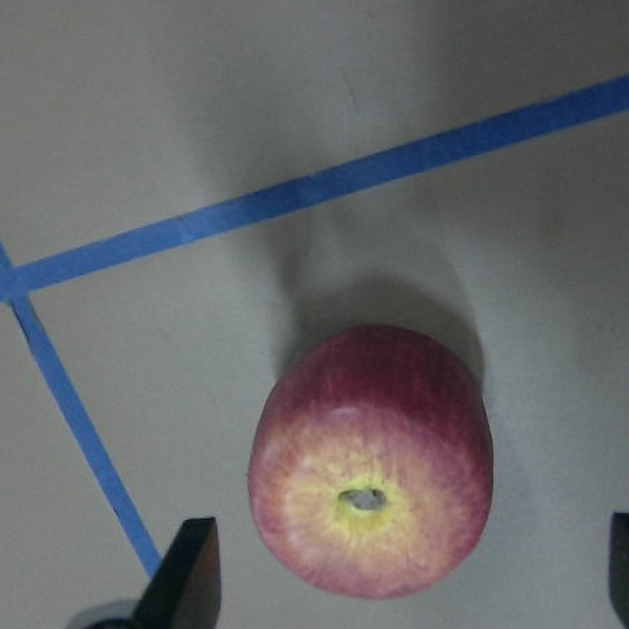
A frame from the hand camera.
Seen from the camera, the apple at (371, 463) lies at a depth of 17.2 centimetres.
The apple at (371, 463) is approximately 6.9 centimetres in width.
